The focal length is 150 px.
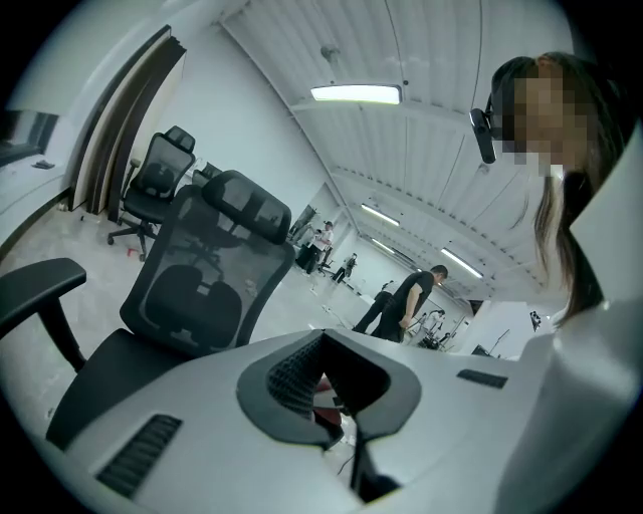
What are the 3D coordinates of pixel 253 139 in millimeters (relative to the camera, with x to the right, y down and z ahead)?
(-1225, -2127, 2192)

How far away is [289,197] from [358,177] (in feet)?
5.845

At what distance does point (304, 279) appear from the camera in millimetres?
3876

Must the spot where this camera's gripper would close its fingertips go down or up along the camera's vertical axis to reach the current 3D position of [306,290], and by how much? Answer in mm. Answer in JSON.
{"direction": "down", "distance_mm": 689}

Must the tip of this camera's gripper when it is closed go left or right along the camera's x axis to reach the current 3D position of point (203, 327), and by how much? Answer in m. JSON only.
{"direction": "left", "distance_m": 0.417}

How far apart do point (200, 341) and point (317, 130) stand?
3.878 metres

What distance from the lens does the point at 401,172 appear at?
2457mm

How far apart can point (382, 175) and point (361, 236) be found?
2.597 m

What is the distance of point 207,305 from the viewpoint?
0.439 m

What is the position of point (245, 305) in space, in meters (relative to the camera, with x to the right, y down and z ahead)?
(-0.283, 0.182, 0.517)

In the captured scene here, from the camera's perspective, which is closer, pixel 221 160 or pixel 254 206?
pixel 254 206

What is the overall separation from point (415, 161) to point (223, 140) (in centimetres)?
313.4

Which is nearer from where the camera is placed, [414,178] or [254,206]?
[254,206]

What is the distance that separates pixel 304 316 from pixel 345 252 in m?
3.284

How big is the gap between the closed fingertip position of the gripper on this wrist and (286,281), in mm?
3017

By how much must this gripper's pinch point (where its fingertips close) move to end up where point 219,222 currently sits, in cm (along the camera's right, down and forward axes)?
(-37.7, -17.8, 37.1)

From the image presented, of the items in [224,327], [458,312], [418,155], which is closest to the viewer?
[224,327]

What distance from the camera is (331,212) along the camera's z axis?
17.235ft

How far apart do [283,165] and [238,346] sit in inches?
136.67

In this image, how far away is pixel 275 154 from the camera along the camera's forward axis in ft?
8.792

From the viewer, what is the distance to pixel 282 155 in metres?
2.812

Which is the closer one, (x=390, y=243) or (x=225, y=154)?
(x=225, y=154)

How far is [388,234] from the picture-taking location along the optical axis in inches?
192.01

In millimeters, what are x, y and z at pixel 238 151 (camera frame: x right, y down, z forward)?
(-1451, -1852, 2139)

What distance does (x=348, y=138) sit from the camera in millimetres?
2496

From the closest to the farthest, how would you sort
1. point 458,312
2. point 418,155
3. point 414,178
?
point 418,155 → point 414,178 → point 458,312

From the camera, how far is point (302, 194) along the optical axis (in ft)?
12.728
